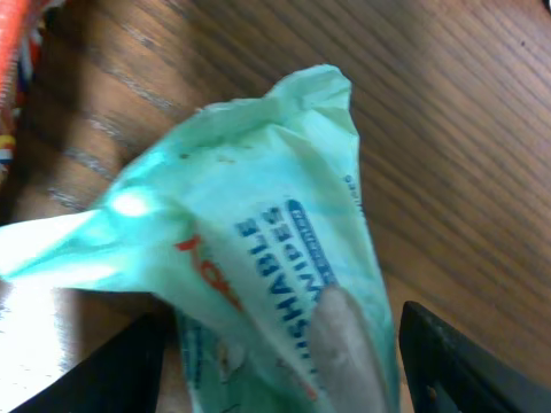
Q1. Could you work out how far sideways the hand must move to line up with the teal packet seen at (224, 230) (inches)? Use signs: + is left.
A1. 0.3

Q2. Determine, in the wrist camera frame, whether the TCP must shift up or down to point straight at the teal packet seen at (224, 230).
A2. up

